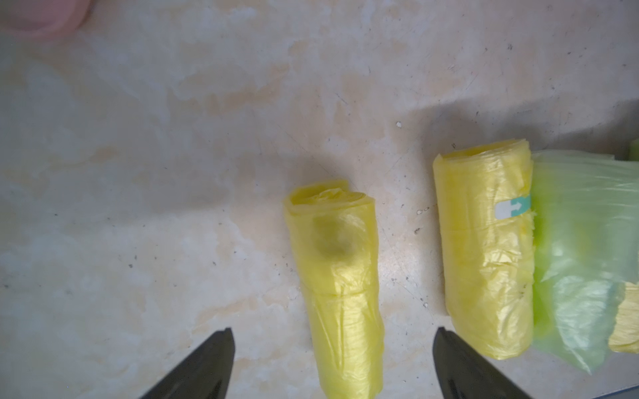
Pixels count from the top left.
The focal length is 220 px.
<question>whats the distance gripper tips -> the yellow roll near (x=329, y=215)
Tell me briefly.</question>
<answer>It's 5.5 cm.</answer>
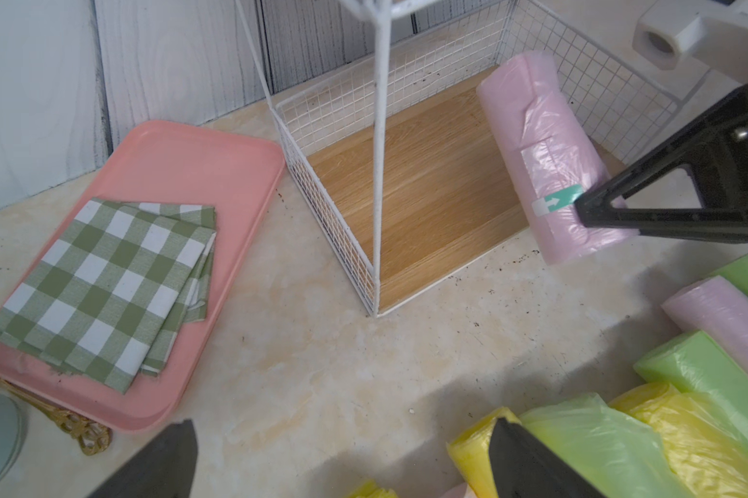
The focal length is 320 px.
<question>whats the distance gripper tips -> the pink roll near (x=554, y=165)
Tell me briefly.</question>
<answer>It's 20.4 cm.</answer>
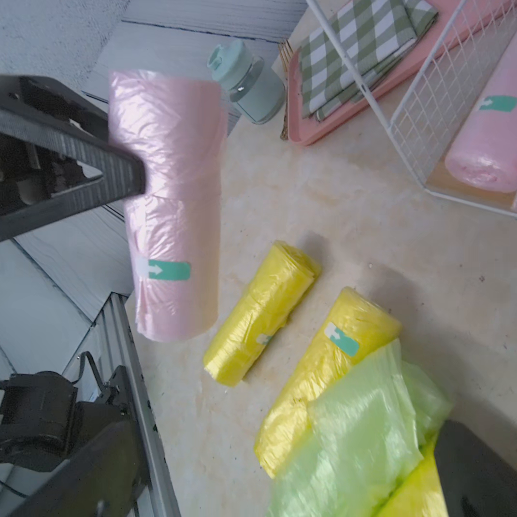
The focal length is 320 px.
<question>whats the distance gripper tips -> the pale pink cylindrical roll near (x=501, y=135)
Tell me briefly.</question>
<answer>It's 20.6 cm.</answer>
